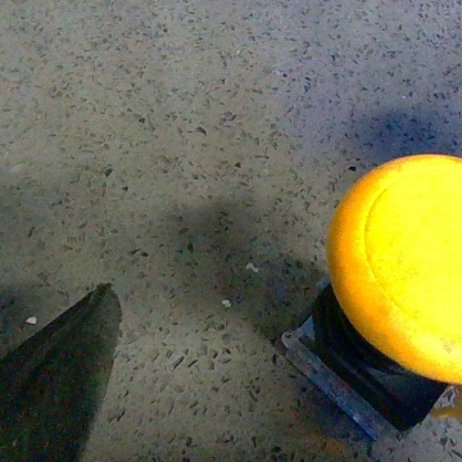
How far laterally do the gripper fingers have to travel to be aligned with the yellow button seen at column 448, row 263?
1.7 centimeters to the right
